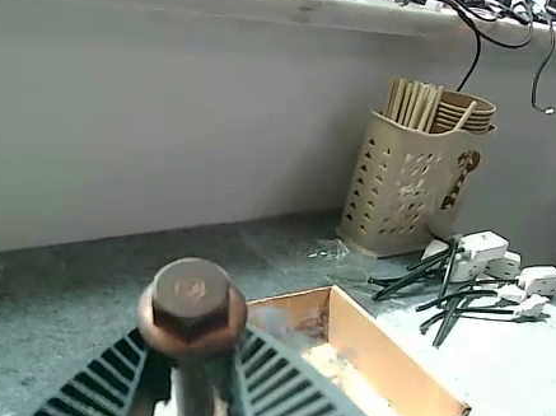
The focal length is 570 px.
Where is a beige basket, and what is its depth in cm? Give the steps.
Location: (412, 172)
Edges: (357, 167), (460, 198)
Span in pixels = √((460 - 357)² + (198 - 167)²) = 108 px
Actual span ≈ 12.8 cm
Distance from the camera = focal length × actual span / span in pixels = 570 × 12.8 / 108 = 67.6 cm
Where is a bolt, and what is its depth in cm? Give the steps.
Location: (192, 286)
Edges: (190, 258), (190, 339)
Span in pixels = 339 - 258 = 81 px
Actual span ≈ 1.7 cm
Distance from the camera = focal length × actual span / span in pixels = 570 × 1.7 / 81 = 12.0 cm
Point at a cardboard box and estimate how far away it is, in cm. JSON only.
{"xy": [319, 321], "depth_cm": 51.9}
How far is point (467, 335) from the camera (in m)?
0.565
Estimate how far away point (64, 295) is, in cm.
51.7
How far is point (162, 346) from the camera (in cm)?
11.6
